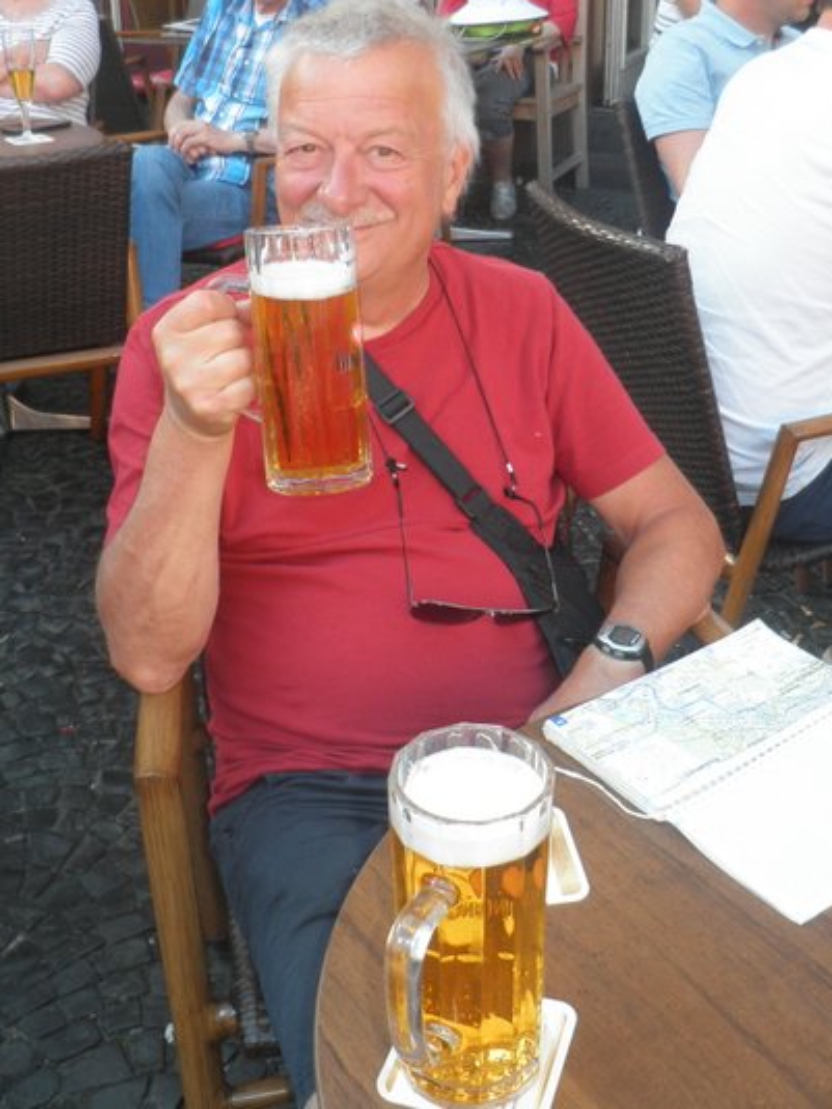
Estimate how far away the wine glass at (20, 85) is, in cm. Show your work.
Edges: (20, 26), (23, 145)
Real size ~ 26.8 cm
Apparent size = sqrt((23 - 20)**2 + (145 - 26)**2) = 119 px
Focal length ~ 1340 px
Distance from the camera = focal length * real size / apparent size = 1340 * 26.8 / 119 = 301.8 cm
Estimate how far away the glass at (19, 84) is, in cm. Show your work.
Edges: (19, 25), (22, 144)
Real size ~ 26.8 cm
Apparent size = sqrt((22 - 19)**2 + (144 - 25)**2) = 119 px
Distance from the camera = focal length * real size / apparent size = 1340 * 26.8 / 119 = 301.8 cm
